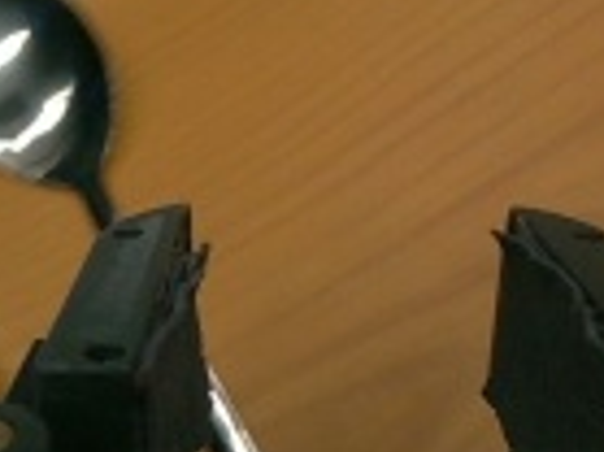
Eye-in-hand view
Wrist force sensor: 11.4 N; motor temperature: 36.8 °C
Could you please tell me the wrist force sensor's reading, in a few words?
11.4 N
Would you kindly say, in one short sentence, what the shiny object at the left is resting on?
It is resting on a brown surface with a wood grain.
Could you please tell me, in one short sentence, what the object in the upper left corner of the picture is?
It is a shiny metal spoon.
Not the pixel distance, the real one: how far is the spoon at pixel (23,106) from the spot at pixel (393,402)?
10.3 cm
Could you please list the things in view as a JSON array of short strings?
["metal spoon", "wooden surface", "black gripper fingers"]
